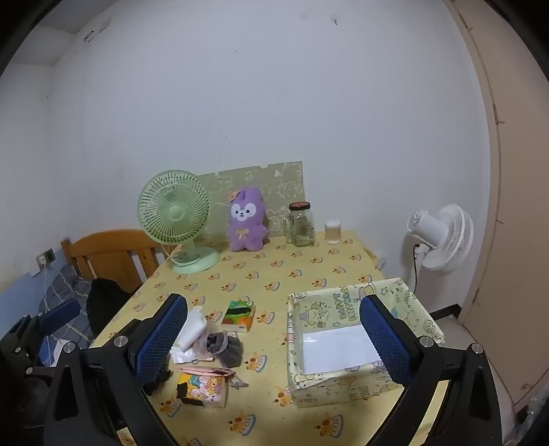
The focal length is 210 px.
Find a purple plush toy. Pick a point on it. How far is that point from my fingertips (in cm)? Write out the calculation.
Where the fingertips would meet: pixel (274, 294), depth ≈ 12.9 cm
Purple plush toy: pixel (246, 231), depth ≈ 71.1 cm
Ahead = object depth - fingertip depth = 71.1 - 12.9 = 58.2 cm
Right of the fingertips ≈ -8.9 cm
Down from the fingertips ≈ -5.4 cm
Distance = √(ahead² + right² + down²) = √(58.2² + (-8.9)² + (-5.4)²) = 59.1 cm
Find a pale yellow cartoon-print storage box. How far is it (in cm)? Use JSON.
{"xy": [328, 308], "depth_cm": 32.3}
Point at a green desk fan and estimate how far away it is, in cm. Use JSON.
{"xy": [174, 202], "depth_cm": 51.7}
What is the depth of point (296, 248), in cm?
71.4
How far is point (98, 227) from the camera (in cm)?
84.5
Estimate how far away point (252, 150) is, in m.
0.720
